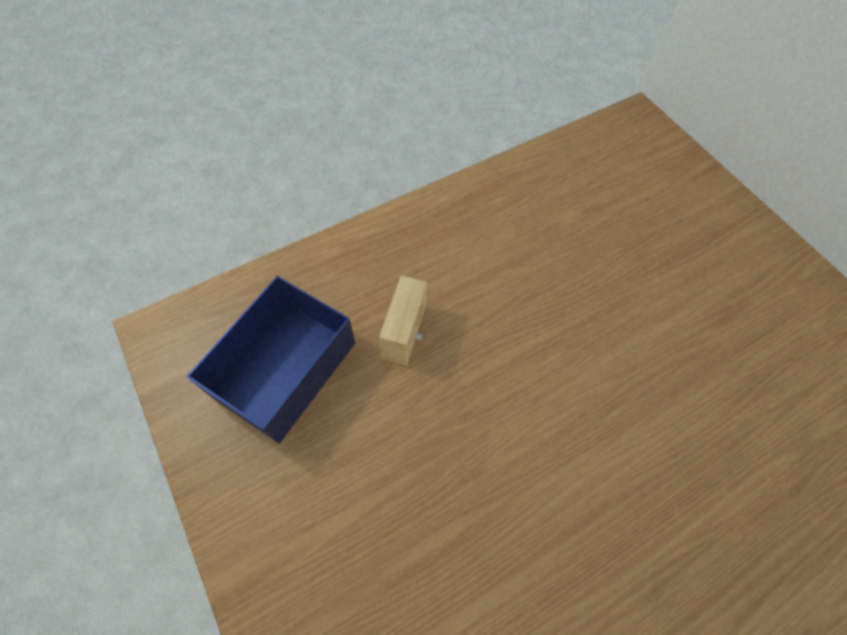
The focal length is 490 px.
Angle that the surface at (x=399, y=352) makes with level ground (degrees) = 90
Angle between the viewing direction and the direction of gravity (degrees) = 27
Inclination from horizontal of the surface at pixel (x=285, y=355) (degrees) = 0
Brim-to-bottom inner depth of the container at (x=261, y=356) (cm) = 6.6
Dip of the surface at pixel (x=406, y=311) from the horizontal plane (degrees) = 0
